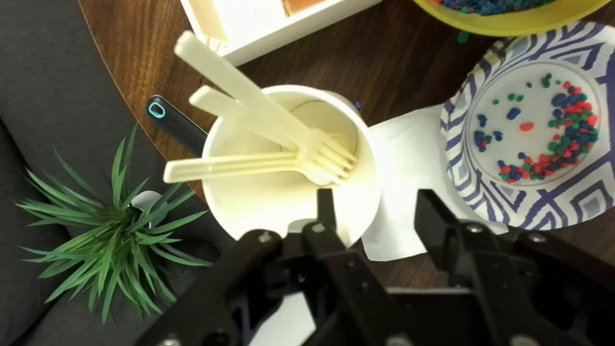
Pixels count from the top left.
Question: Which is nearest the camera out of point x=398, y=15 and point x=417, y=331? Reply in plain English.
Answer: Point x=417, y=331 is closest.

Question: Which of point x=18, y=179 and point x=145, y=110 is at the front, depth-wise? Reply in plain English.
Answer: Point x=145, y=110 is closest.

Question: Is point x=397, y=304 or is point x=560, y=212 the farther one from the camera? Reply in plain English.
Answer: Point x=560, y=212, I'd say.

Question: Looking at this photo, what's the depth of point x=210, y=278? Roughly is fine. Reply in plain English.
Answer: Estimated at 0.10 meters.

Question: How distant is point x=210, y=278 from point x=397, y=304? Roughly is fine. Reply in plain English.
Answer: Around 0.05 meters.

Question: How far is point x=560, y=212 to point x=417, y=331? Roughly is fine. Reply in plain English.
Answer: Estimated: 0.27 meters.

